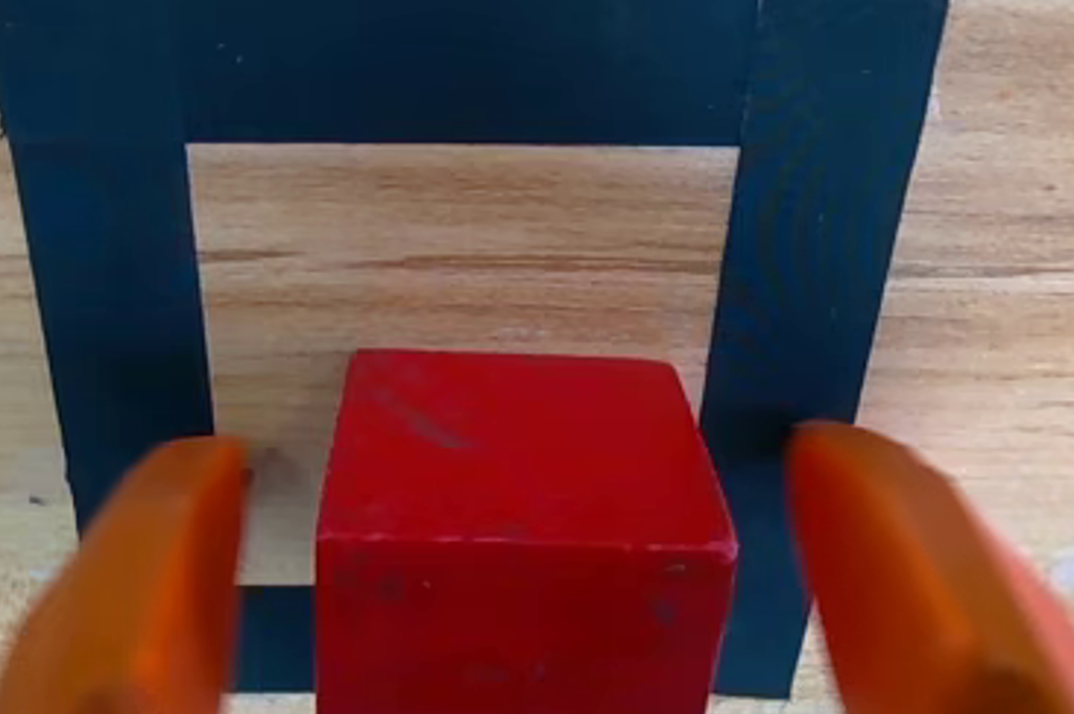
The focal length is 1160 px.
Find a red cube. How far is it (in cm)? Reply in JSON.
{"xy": [519, 519], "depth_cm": 11.0}
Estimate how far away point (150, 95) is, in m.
0.126
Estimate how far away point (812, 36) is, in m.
0.123
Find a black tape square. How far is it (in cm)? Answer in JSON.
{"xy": [466, 45], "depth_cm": 12.4}
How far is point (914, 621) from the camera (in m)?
0.104
